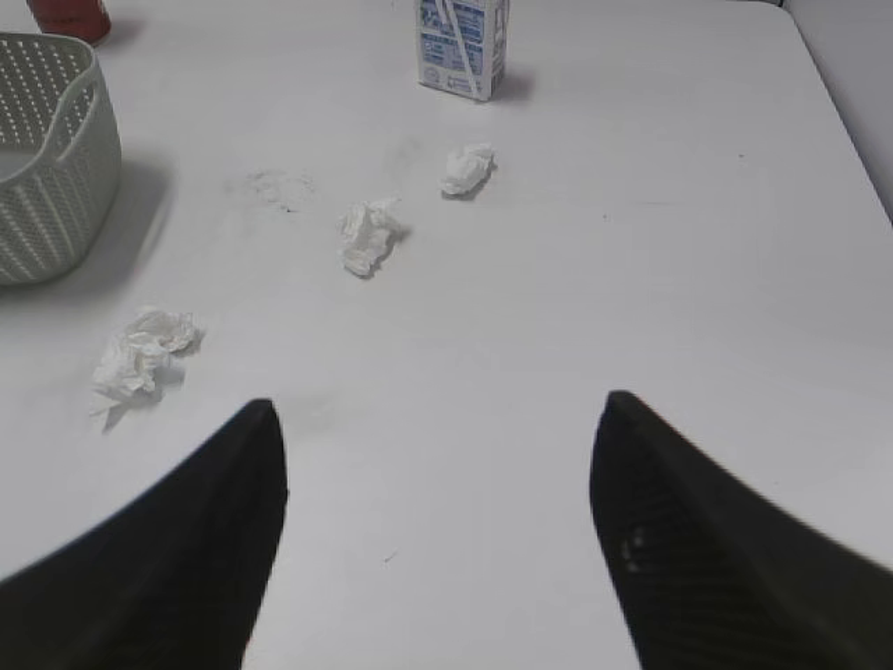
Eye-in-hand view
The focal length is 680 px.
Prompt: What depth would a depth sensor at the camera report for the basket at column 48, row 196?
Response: 35.7 cm

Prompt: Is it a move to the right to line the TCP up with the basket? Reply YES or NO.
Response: NO

